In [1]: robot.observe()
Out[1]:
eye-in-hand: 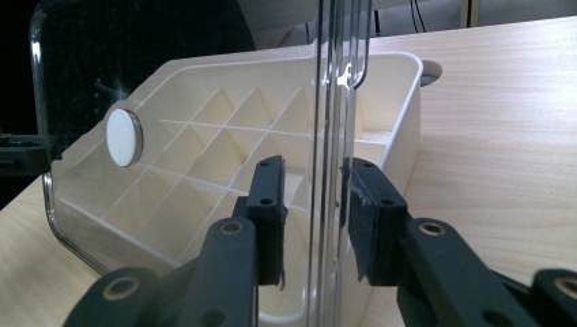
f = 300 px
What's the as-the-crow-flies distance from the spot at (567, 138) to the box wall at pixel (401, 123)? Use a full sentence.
Between the spot at (567, 138) and the box wall at pixel (401, 123), the distance is 12.9 cm.
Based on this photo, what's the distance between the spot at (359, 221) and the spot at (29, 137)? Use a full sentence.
The distance separating the spot at (359, 221) and the spot at (29, 137) is roughly 31.6 cm.
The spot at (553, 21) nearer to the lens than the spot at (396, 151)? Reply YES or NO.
NO
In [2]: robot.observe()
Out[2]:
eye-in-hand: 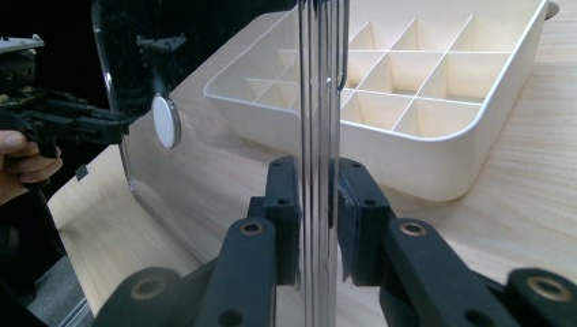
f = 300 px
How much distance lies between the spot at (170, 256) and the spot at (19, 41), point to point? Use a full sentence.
The distance of the spot at (170, 256) from the spot at (19, 41) is about 26.7 cm.
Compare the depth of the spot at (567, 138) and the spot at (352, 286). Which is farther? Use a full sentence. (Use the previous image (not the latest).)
Ranking the spot at (567, 138) and the spot at (352, 286) by depth, the farther comes out as the spot at (567, 138).
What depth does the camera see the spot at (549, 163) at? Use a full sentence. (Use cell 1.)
The spot at (549, 163) lies at roughly 19.9 cm from the camera.
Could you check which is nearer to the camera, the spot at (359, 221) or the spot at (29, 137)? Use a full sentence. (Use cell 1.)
Checking the spot at (359, 221) against the spot at (29, 137), the one with less depth is the spot at (359, 221).
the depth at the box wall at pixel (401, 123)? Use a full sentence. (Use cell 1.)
The distance between the lens and the box wall at pixel (401, 123) is 18.3 cm.
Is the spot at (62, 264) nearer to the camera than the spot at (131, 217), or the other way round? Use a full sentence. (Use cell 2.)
Between the spot at (131, 217) and the spot at (62, 264), the one that comes first in depth is the spot at (131, 217).
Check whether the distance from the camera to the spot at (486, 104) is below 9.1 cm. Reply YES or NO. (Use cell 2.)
NO
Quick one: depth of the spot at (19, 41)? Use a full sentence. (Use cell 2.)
The spot at (19, 41) appears at a camera distance of 29.8 cm.
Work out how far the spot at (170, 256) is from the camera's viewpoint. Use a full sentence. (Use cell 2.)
From the lens, the spot at (170, 256) is about 30.0 cm away.
